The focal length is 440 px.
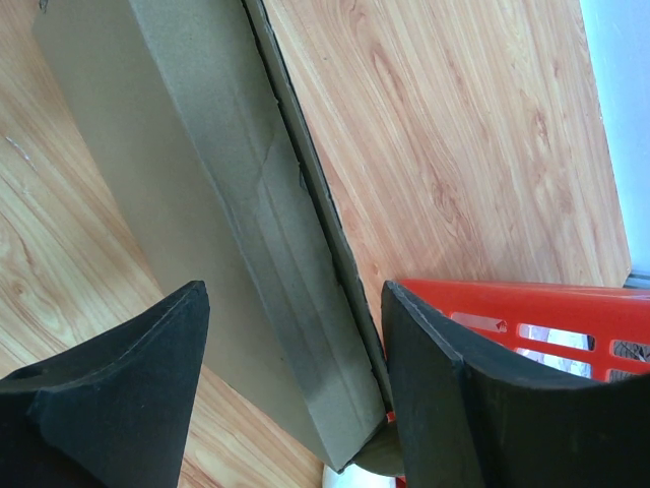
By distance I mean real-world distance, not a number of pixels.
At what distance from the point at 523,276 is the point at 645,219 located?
1.102 ft

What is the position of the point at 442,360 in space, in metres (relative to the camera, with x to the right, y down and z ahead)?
(0.022, 0.022, 0.086)

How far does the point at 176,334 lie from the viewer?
107 mm

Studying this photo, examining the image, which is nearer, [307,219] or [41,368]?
[41,368]

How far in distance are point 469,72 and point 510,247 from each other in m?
0.193

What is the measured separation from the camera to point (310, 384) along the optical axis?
151 millimetres

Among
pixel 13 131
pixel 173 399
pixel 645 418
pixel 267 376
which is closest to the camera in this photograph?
pixel 645 418

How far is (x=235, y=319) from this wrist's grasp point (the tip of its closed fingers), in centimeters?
2.6

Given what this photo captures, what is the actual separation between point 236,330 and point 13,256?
120mm

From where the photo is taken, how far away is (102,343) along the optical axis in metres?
0.089

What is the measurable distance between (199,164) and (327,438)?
108 mm

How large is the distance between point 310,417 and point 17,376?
0.344 feet

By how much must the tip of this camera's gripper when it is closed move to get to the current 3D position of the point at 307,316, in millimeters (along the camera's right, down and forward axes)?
(11, 7, -3)

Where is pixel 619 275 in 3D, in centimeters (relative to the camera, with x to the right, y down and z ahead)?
(46.1, 4.9, 71.6)

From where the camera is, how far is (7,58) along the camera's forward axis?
18.8cm

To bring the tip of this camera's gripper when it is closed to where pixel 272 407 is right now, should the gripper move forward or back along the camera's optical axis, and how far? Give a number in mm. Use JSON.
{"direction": "forward", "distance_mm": 33}

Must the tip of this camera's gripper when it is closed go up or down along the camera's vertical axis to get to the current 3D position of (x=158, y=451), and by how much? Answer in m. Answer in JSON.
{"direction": "down", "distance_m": 0.029}

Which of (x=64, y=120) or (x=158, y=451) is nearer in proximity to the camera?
(x=158, y=451)

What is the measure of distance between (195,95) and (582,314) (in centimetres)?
23.0

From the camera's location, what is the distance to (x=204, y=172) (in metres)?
0.120

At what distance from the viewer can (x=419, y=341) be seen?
0.100 meters

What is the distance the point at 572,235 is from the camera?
59.2cm

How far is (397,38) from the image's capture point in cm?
34.8

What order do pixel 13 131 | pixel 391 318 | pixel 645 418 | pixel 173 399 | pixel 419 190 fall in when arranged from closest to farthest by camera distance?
pixel 645 418 < pixel 173 399 < pixel 391 318 < pixel 13 131 < pixel 419 190

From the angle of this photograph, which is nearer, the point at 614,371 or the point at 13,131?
the point at 13,131

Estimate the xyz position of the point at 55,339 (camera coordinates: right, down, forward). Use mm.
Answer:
(-138, 49, 212)

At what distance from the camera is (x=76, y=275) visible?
215 millimetres
